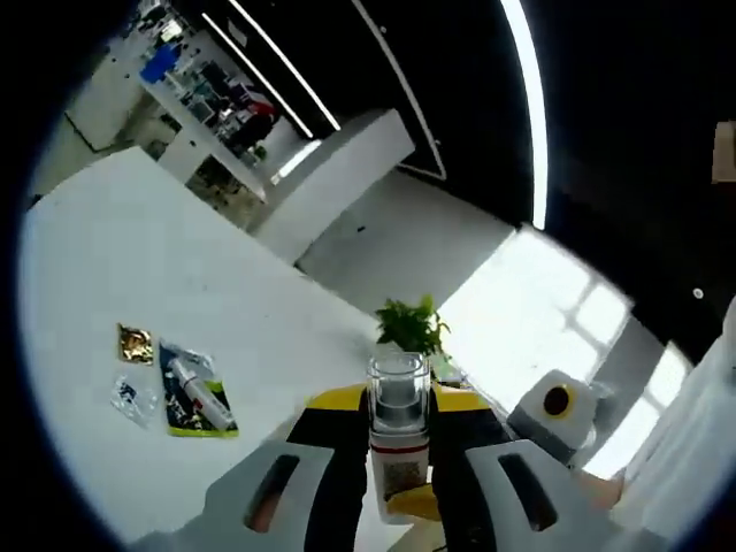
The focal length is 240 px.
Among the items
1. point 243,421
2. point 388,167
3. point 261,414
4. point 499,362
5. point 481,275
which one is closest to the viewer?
point 243,421

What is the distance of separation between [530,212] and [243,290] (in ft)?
10.080

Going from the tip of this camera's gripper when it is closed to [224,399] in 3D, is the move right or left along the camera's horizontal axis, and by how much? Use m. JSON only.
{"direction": "left", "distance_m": 0.257}

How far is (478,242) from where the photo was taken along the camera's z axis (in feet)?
8.949

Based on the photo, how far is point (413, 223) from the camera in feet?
10.297

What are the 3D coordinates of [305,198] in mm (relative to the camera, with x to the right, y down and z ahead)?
(-972, -955, 2506)

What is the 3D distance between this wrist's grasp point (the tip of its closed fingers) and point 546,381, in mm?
136

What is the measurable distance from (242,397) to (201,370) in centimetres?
8.3

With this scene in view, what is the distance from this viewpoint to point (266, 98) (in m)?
3.859

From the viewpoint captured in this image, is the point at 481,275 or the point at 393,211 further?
the point at 393,211

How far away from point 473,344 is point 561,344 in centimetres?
92.6

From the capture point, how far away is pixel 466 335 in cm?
235.5

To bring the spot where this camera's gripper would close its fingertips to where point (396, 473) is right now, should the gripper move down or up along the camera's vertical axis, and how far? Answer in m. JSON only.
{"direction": "down", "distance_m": 0.044}

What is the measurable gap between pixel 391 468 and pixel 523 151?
276.3 centimetres

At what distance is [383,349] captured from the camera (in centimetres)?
104.8

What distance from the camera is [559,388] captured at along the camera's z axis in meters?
0.141

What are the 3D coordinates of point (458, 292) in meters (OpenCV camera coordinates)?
(0.725, 0.104, 2.577)

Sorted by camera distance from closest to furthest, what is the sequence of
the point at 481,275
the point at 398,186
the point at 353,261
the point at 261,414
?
the point at 261,414, the point at 481,275, the point at 353,261, the point at 398,186

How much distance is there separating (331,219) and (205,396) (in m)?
2.886

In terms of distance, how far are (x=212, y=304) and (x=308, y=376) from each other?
0.955 ft

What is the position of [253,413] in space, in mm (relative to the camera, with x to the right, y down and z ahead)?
(-228, 215, 312)

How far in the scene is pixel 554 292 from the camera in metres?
2.120

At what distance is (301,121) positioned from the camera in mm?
4667

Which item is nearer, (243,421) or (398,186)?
(243,421)

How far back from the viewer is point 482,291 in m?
2.474

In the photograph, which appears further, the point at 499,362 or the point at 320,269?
the point at 320,269

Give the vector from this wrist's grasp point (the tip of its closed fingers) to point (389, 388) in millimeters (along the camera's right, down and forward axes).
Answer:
(2, -3, -20)
